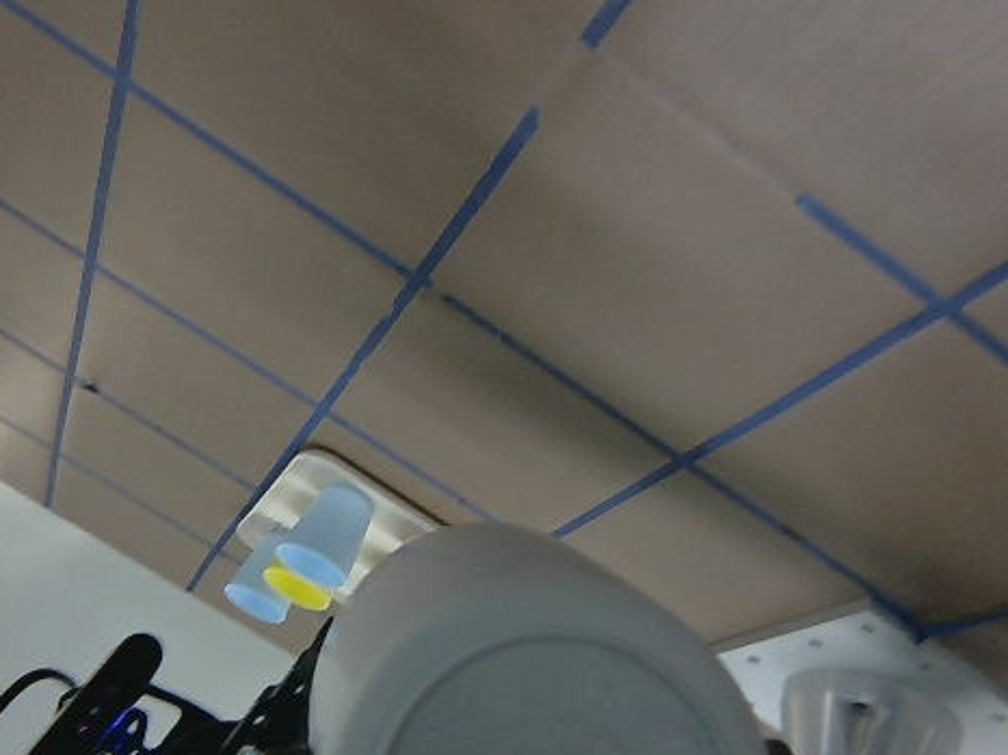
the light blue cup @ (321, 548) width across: 0.063 m
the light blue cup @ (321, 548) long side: 0.100 m
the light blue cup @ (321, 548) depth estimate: 0.959 m
